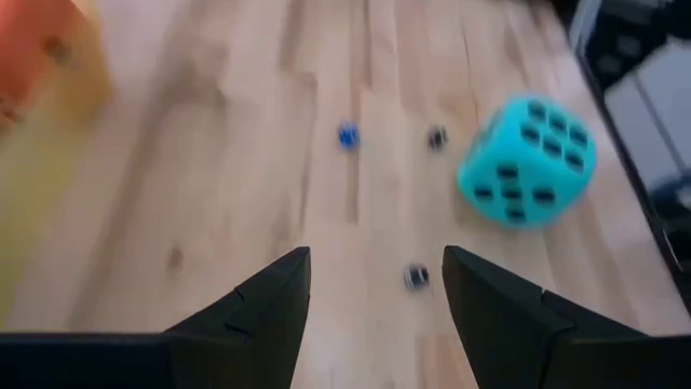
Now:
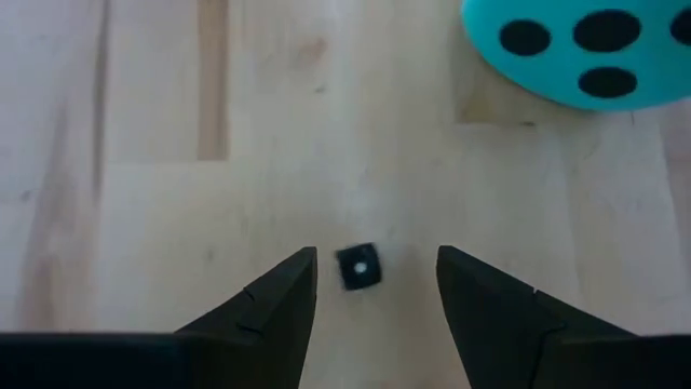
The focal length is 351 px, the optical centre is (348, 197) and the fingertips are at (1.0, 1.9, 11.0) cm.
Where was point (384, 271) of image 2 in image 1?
[429, 280]
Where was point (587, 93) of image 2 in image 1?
[510, 219]
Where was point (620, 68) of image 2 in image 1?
[519, 210]
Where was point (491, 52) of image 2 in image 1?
[470, 197]
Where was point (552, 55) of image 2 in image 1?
[494, 201]
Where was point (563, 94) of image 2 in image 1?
[500, 219]
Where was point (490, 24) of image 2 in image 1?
[470, 186]
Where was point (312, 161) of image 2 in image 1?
[393, 230]
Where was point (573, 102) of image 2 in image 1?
[505, 223]
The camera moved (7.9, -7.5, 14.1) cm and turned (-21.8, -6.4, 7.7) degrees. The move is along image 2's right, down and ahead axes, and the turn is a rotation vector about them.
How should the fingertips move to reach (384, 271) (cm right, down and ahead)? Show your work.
Same point in image 1: (429, 280)
Lens distortion: small
Without the rotation = (429, 280) rotated by (21.8, 6.4, -7.7) degrees = (472, 131)
Parallax in y = 131 - 271 = -140 px
Pixels from centre = 131 - 197 = -66 px
Depth = (focal length * move down - pixels from centre * move ahead) / parallax = (351 * (-7.5) - (-66) * 14.1) / (-140) = (-2632.5 - (-930.6)) / (-140) = -1701.9 / (-140) = 12.2 cm
Right of the camera = (x - centre x) * depth / focal length = (384 - 348) * 12.2 / 351 = 1.3 cm
Down from the camera = (y - centre y) * depth / focal length = (271 - 197) * 12.2 / 351 = 2.6 cm
Offset = (right, down, depth) - fingertips = (1.3, 2.6, 12.2) - (1.0, 1.9, 11.0) = (0.3, 0.7, 1.2) cm
Between the fingers? maybe
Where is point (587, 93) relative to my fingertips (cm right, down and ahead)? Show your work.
Same point in image 1: (510, 219)
Lens distortion: small
Without the rotation = (510, 219) rotated by (21.8, 6.4, -7.7) degrees = (565, 50)
Parallax in y = 50 - 93 = -43 px
Pixels from centre = 50 - 197 = -147 px
Depth = (focal length * move down - pixels from centre * move ahead) / parallax = (351 * (-7.5) - (-147) * 14.1) / (-43) = (-2632.5 - (-2072.7)) / (-43) = -559.8 / (-43) = 13.0 cm
Right of the camera ~ 9.0 cm
Down from the camera ~ -3.9 cm
Offset = (right, down, depth) - fingertips = (9.0, -3.9, 13.0) - (1.0, 1.9, 11.0) = (8.0, -5.8, 2.0) cm
Between the fingers? no
